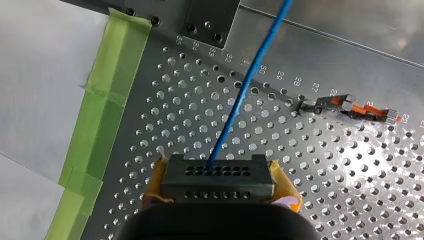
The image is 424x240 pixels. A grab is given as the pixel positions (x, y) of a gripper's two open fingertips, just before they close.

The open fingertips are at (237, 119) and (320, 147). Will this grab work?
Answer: No

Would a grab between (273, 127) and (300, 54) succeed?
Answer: No

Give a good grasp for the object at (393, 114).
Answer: [[341, 133], [358, 87]]

